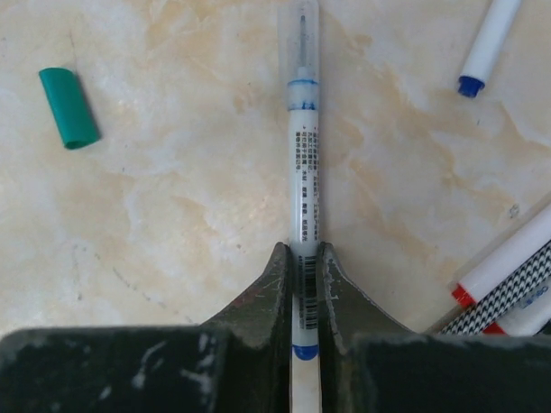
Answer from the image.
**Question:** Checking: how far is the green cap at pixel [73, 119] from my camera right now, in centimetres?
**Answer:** ~15.1 centimetres

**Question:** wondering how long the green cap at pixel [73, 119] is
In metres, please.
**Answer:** ~0.032 metres

